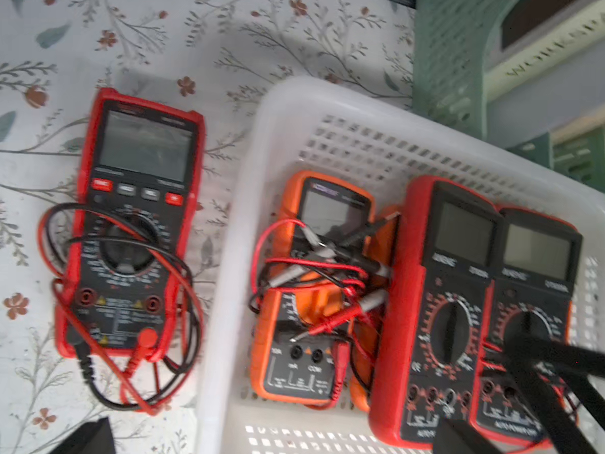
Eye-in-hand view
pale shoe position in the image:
pale shoe not visible
red meter in view:
Y
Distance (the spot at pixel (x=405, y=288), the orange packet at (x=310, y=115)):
no orange packet in view
